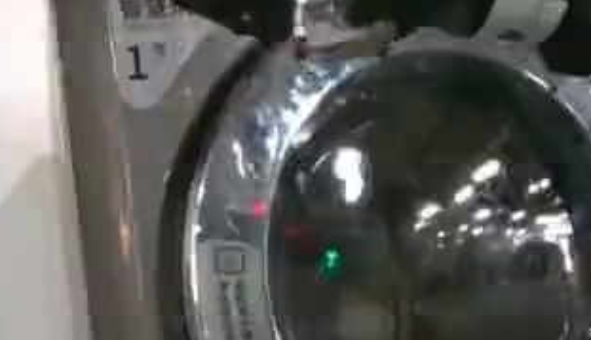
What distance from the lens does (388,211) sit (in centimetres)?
62.7

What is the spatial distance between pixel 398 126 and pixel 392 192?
66mm

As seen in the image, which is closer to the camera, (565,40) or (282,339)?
(565,40)

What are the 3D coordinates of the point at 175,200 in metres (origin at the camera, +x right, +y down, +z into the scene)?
(-0.104, 0.027, 0.542)

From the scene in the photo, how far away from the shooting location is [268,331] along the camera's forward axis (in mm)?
517

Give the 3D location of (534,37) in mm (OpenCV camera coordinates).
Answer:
(102, -56, 284)

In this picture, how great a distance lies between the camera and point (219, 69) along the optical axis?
592mm

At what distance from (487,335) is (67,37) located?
484 mm

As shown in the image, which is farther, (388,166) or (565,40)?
(388,166)

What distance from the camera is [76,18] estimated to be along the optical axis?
1.894ft

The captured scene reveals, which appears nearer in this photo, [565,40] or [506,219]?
[565,40]

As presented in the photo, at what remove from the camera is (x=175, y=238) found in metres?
0.532

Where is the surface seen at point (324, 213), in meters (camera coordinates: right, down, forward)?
(0.026, 0.043, 0.604)

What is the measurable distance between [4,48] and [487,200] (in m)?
1.115

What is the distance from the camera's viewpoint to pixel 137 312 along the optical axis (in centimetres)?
51.2

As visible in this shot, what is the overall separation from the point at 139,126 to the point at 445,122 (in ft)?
0.983

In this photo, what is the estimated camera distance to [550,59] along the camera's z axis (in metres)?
0.292

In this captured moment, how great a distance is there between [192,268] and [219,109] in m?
0.148

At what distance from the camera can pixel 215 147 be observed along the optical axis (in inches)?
22.09

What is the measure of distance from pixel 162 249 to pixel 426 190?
271 millimetres

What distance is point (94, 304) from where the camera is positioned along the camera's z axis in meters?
0.521
